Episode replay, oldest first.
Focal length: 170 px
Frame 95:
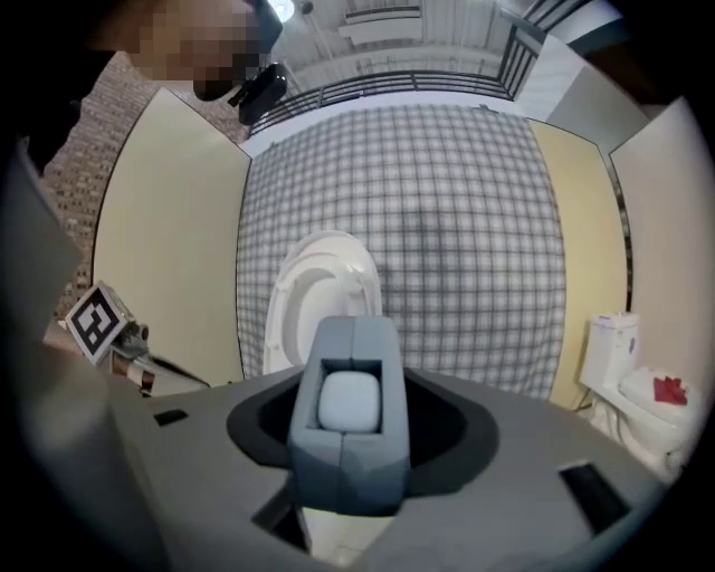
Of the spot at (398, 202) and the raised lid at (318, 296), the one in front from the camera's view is the raised lid at (318, 296).
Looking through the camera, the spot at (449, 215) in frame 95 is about sixty-one centimetres away.
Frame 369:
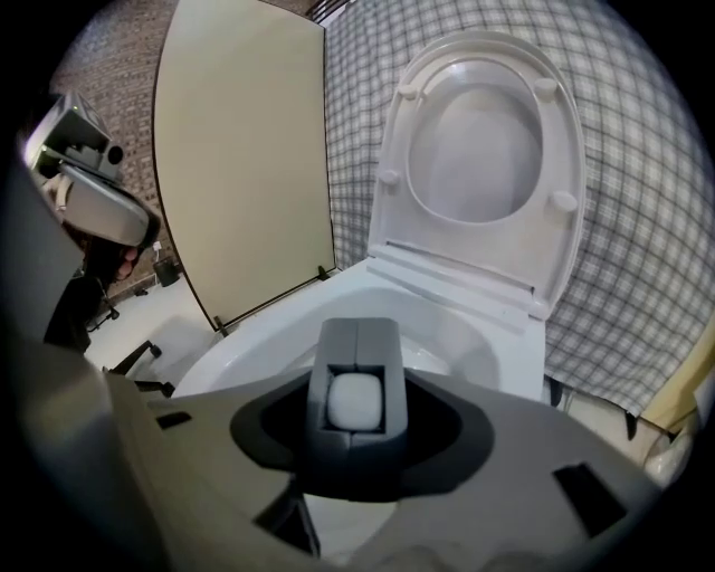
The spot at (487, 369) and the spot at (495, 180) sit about thirty-one centimetres from each other.
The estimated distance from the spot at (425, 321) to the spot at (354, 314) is thirteen centimetres.
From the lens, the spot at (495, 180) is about twenty-two centimetres away.
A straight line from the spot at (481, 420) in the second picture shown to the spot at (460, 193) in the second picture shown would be thirty-six centimetres long.
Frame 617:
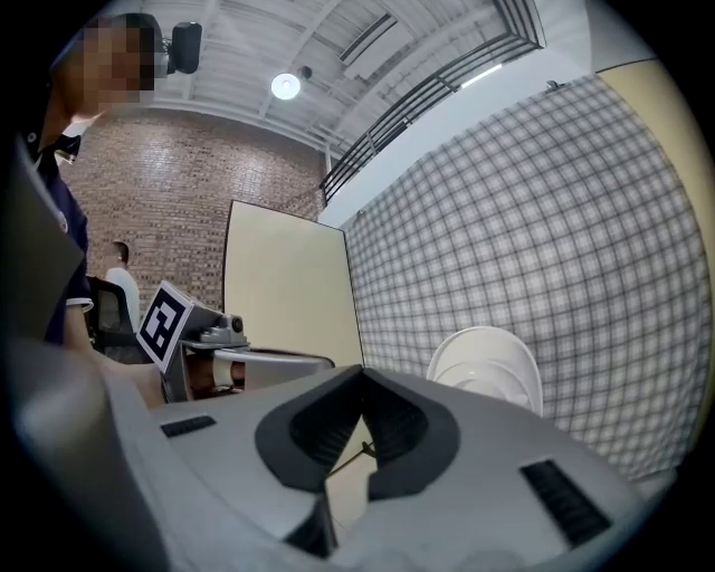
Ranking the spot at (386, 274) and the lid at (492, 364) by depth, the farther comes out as the spot at (386, 274).
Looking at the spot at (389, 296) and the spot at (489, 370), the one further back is the spot at (389, 296).
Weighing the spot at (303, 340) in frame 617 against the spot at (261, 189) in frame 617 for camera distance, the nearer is the spot at (303, 340) in frame 617.
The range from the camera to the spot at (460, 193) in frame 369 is twenty-seven centimetres.
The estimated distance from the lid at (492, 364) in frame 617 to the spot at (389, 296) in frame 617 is sixty-seven centimetres.
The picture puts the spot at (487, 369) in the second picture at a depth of seventeen centimetres.
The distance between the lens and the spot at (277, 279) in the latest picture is ninety-one centimetres.
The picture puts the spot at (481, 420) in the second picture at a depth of four centimetres.
